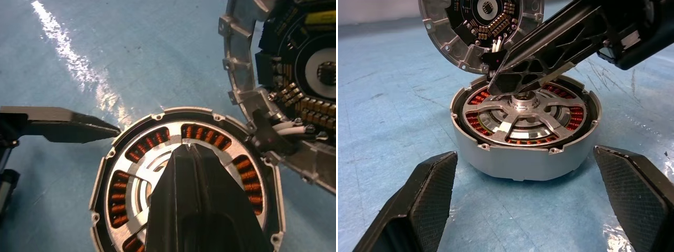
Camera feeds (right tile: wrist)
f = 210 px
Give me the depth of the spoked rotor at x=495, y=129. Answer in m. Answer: Around 0.12 m
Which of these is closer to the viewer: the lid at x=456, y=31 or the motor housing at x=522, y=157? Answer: The motor housing
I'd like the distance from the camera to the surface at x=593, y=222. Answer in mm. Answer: Around 106 mm
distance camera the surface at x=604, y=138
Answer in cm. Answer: Around 16 cm
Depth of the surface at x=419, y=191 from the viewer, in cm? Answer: Around 7 cm
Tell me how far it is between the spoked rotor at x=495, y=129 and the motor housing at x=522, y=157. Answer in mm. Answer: Around 26 mm
